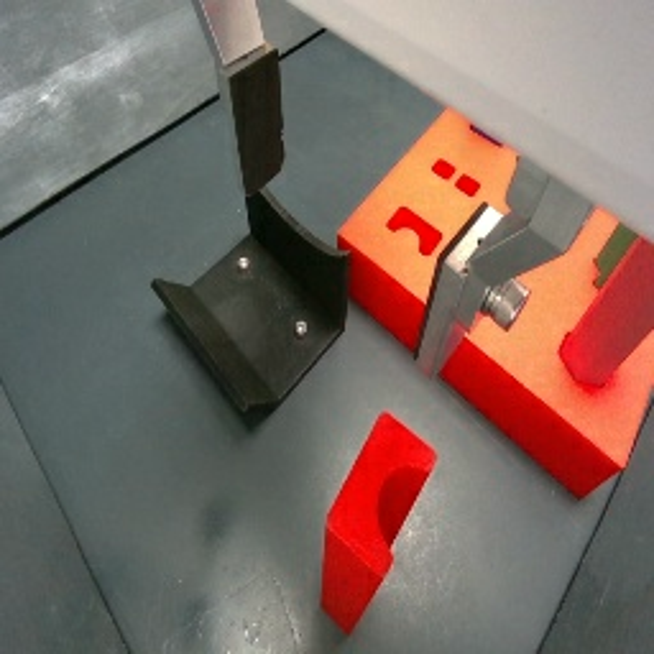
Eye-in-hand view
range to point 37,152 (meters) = 0.396
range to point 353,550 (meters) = 0.129
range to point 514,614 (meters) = 0.252
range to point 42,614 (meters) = 0.222
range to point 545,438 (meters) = 0.277
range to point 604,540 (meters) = 0.260
